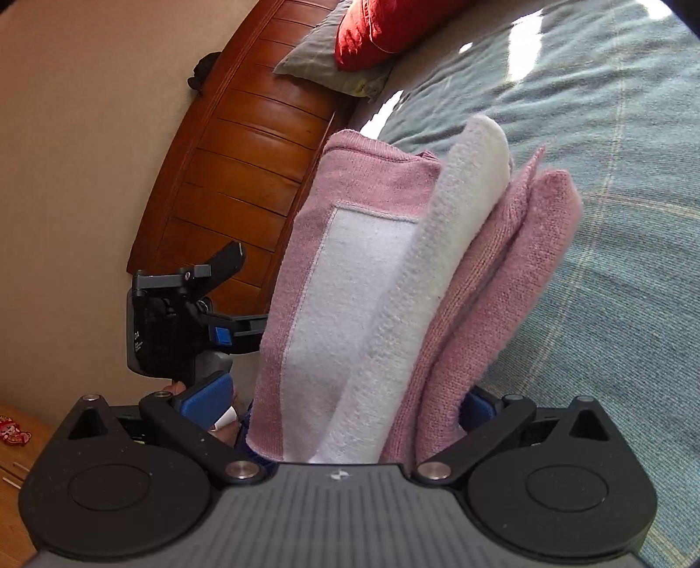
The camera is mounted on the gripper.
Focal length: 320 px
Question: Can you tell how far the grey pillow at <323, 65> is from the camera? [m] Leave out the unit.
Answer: 0.86

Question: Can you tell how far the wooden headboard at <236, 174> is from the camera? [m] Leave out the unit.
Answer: 0.98

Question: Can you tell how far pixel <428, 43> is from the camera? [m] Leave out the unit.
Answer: 0.54

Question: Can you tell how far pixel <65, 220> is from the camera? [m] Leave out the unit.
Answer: 0.89

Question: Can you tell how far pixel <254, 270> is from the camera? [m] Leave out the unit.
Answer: 1.05

